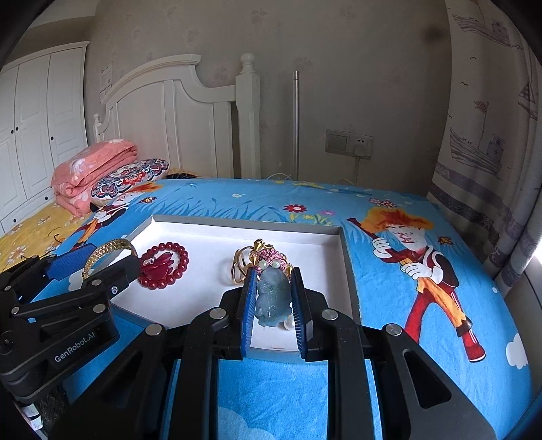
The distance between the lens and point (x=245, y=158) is 808 millimeters.
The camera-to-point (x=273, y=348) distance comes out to 158 millimeters.
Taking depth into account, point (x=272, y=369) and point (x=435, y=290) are 216 millimeters apart.
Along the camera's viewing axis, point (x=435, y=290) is 196 millimeters out.
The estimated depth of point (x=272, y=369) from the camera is 141 millimeters.
